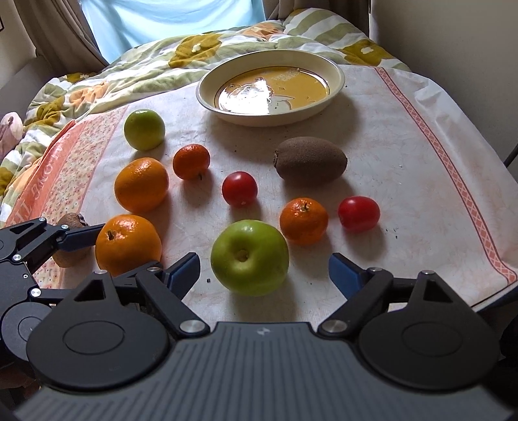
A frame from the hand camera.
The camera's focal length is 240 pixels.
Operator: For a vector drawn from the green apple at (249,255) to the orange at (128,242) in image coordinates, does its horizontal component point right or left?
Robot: left
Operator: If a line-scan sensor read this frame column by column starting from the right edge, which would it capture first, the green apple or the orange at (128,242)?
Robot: the green apple
